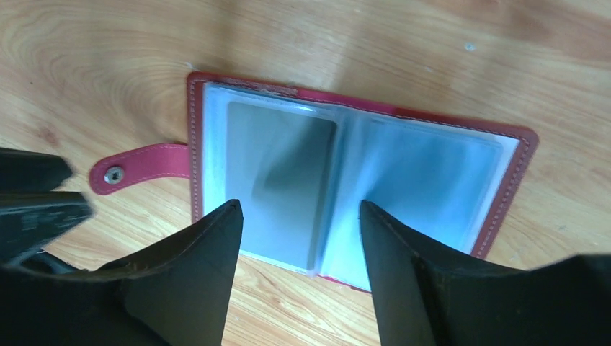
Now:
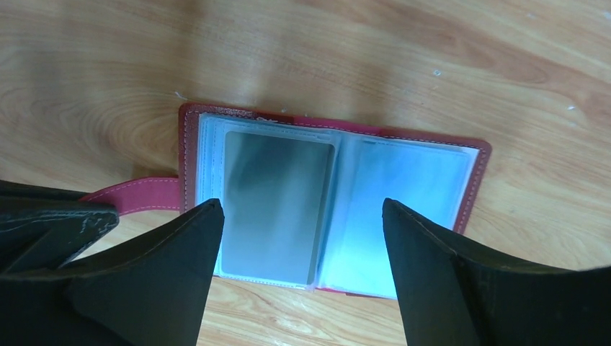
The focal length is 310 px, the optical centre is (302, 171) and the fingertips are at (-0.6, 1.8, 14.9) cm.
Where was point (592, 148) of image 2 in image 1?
out of view
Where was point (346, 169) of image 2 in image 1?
[352, 151]
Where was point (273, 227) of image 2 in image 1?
[272, 206]
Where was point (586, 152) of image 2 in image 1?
out of view
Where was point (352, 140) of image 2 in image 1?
[360, 119]
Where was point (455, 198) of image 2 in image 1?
[481, 198]
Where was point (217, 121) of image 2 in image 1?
[221, 91]
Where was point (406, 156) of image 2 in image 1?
[423, 141]
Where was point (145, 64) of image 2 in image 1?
[161, 34]
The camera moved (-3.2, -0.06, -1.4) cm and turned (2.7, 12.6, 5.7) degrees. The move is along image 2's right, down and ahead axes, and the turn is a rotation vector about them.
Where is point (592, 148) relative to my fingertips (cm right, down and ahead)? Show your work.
Match in image 1: out of view, so can't triangulate
Depth ≈ 15.7 cm
Right of the camera ≈ 14.9 cm
Down from the camera ≈ -1.2 cm
Offset = (right, down, depth) - fingertips = (14.9, -1.2, 15.7) - (-0.6, 1.8, 14.9) = (15.5, -3.0, 0.8) cm
Would closing now pinch that exact spot? no
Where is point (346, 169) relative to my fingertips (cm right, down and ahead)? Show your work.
Match in image 1: (352, 151)
Lens distortion: small
Without the rotation = (352, 151) rotated by (-2.7, -12.6, -5.7) degrees = (282, 164)
Parallax in x = 282 - 346 = -64 px
Pixels from centre = 282 - 302 = -20 px
Depth = (focal length × move right - pixels from centre × move ahead) / parallax = (310 × (-3.2) - (-20) × (-1.4)) / (-64) = (-992 - 28) / (-64) = -1020 / (-64) = 15.9 cm
Right of the camera = (x - centre x) × depth / focal length = (346 - 302) × 15.9 / 310 = 2.3 cm
Down from the camera = (y - centre y) × depth / focal length = (169 - 171) × 15.9 / 310 = -0.1 cm
Offset = (right, down, depth) - fingertips = (2.3, -0.1, 15.9) - (-0.6, 1.8, 14.9) = (2.9, -1.9, 1.0) cm
Would closing now pinch that exact spot? no
